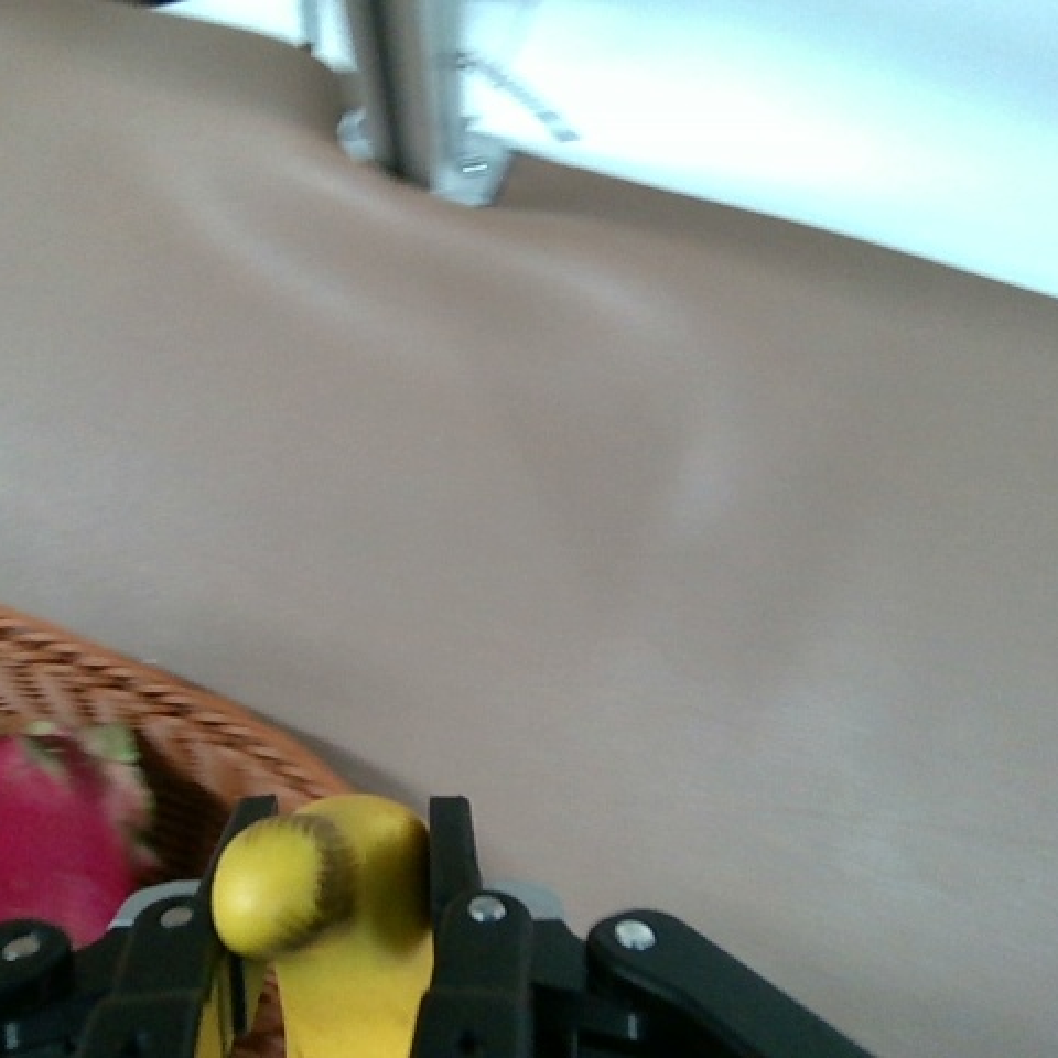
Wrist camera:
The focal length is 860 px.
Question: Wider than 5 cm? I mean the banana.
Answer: No.

